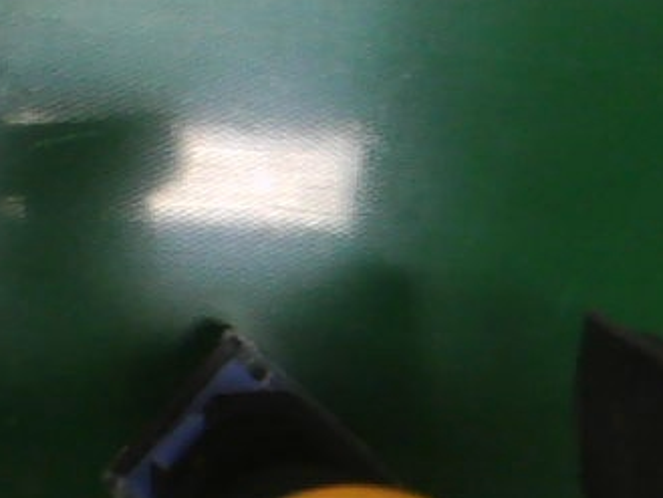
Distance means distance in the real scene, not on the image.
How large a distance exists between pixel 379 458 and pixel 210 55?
2.92 inches

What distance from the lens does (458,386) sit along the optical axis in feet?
0.578

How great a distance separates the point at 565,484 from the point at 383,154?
0.066 meters

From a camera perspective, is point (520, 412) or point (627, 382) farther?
point (520, 412)

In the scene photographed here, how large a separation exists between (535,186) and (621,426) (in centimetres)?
7.9

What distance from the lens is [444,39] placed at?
0.559 feet

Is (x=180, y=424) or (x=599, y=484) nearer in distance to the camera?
(x=599, y=484)

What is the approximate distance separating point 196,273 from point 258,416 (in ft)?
0.129

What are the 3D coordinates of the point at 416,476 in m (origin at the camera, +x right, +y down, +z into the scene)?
(0.014, 0.039, 0.176)

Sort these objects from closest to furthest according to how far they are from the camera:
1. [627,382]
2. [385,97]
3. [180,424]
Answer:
1. [627,382]
2. [180,424]
3. [385,97]

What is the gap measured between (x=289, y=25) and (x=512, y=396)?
75 millimetres

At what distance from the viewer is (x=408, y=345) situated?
0.570 ft

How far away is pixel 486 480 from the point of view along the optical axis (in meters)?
0.179

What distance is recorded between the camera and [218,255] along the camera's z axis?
16.5 cm

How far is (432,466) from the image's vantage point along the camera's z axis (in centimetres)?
17.6

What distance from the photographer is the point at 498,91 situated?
173 mm

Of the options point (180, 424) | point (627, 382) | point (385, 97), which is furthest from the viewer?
point (385, 97)

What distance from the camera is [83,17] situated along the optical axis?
15.6 cm

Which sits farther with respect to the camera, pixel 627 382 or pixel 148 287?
pixel 148 287

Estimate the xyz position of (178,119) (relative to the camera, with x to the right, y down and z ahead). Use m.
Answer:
(-0.025, -0.021, 0.161)

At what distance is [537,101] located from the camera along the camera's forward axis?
175 millimetres

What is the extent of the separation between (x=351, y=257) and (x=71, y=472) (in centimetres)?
5.8

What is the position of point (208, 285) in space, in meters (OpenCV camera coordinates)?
(-0.021, 0.006, 0.165)
